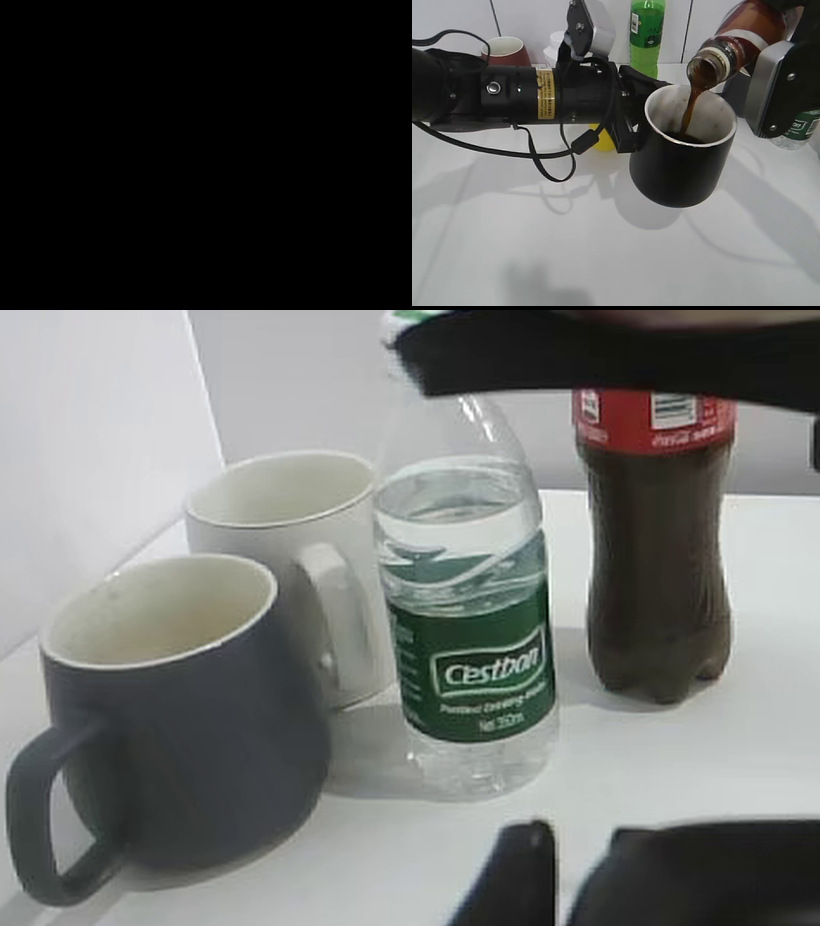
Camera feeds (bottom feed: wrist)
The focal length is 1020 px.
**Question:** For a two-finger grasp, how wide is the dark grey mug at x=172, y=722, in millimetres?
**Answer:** about 102 millimetres

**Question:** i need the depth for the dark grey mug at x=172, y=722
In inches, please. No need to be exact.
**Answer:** about 13 inches

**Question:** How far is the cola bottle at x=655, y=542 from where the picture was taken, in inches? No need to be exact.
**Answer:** about 16 inches

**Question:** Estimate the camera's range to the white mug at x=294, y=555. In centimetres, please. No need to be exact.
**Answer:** about 41 centimetres

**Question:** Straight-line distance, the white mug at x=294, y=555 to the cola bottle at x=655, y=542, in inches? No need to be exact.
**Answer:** about 6 inches

